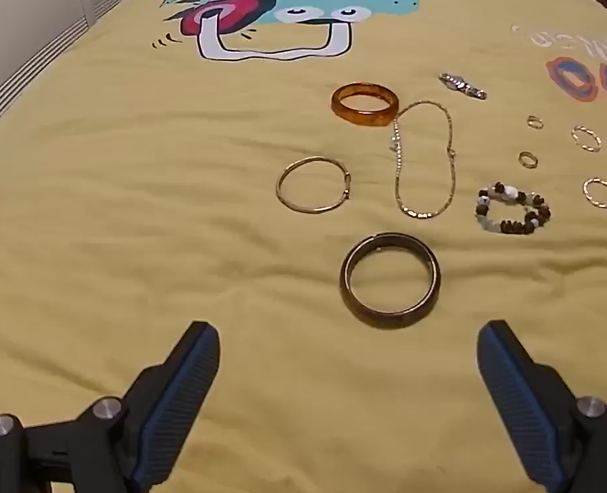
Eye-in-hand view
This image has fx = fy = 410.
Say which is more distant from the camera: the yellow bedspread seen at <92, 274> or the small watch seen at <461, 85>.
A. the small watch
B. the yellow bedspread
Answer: A
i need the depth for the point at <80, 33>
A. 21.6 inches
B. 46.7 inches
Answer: B
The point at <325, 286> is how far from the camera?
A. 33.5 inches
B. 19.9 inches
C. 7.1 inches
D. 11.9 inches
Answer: D
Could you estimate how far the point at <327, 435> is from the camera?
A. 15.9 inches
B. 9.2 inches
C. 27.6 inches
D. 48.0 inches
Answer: B
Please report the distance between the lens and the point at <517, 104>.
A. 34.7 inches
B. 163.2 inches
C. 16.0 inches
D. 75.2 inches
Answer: C
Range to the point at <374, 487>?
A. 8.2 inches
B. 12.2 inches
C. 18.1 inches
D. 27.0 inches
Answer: A
